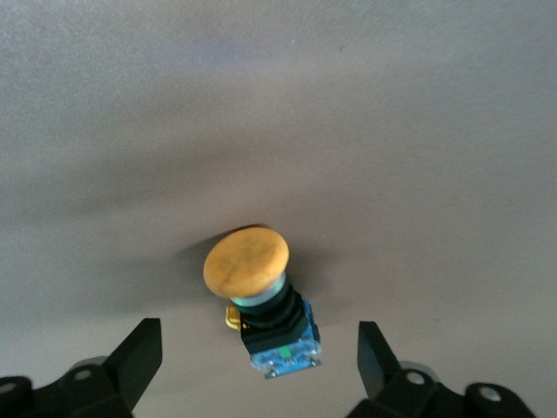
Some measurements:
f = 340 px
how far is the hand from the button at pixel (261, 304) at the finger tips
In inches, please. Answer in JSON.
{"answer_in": 1.0}
